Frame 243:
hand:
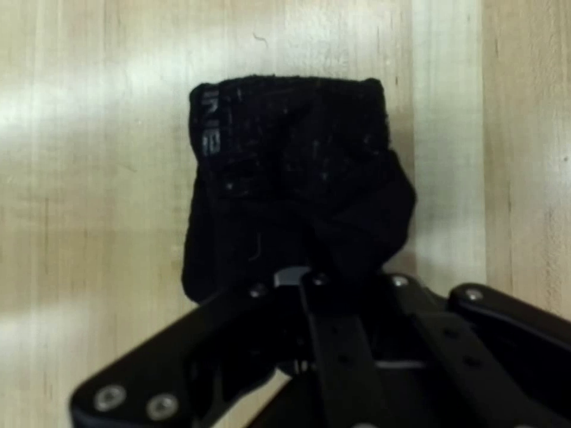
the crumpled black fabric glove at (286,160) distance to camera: 0.135 m
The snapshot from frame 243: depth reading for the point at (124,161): 0.198 m
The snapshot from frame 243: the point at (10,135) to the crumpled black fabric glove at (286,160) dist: 0.154 m
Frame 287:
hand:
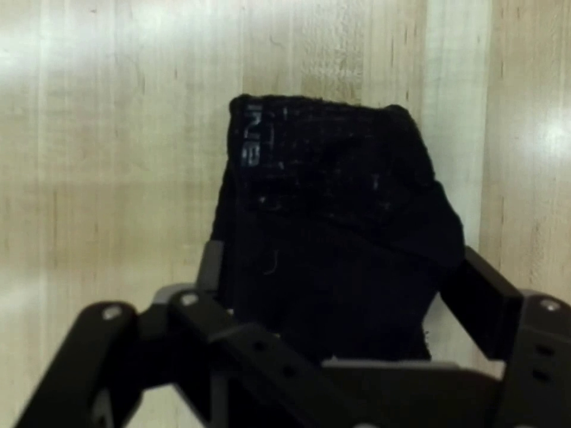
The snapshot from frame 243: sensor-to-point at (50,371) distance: 0.200 m
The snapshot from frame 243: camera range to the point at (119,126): 0.199 m
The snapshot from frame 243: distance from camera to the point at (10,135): 0.206 m
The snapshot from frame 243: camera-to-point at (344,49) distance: 0.188 m
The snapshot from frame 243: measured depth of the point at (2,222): 0.205 m
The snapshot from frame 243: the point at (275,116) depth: 0.135 m
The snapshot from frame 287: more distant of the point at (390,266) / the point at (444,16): the point at (444,16)
